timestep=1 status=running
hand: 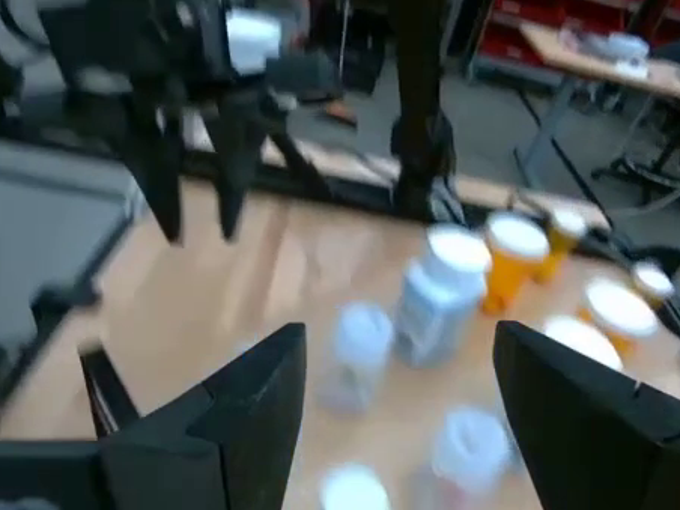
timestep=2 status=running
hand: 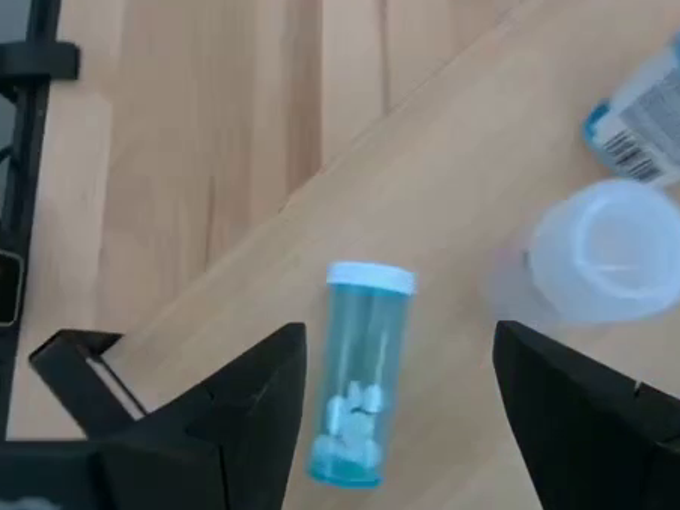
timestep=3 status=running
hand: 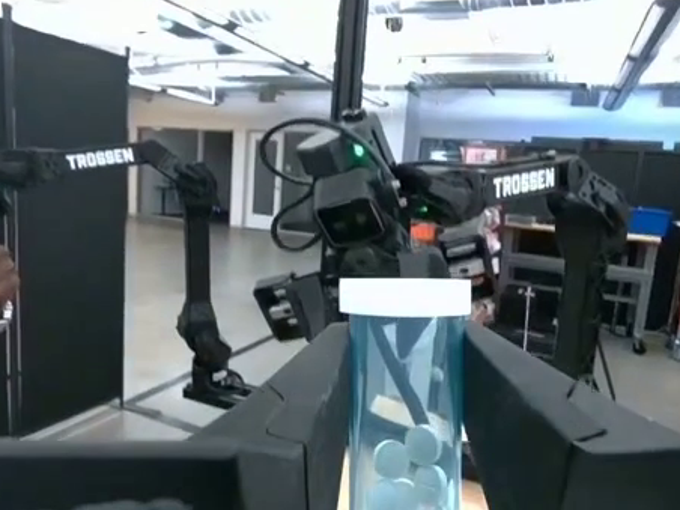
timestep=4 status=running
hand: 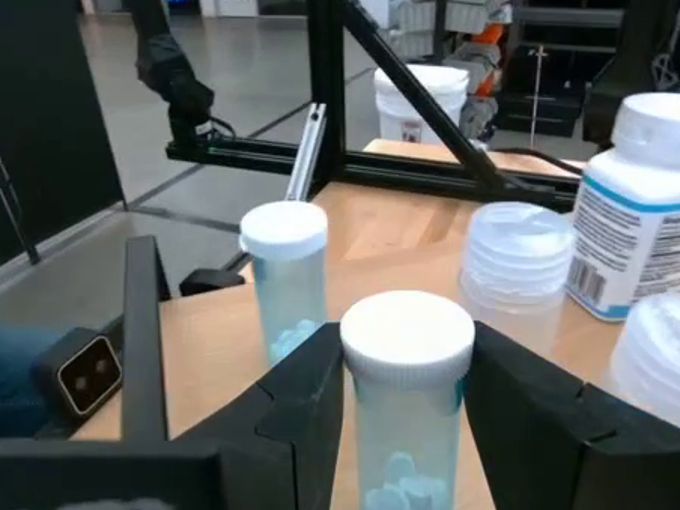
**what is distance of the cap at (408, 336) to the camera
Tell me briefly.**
That's 8.8 centimetres.

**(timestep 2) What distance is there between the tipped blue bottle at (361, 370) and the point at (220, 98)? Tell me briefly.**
That's roughly 25.1 centimetres.

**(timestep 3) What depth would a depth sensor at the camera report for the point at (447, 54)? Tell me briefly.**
I'd estimate 468.2 centimetres.

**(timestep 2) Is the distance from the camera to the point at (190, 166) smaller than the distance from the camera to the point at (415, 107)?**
no

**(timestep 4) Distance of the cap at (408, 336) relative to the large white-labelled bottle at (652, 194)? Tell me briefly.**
About 12.5 centimetres apart.

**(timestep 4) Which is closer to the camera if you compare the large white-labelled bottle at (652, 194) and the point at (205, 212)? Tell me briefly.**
It looks like the large white-labelled bottle at (652, 194) is nearer.

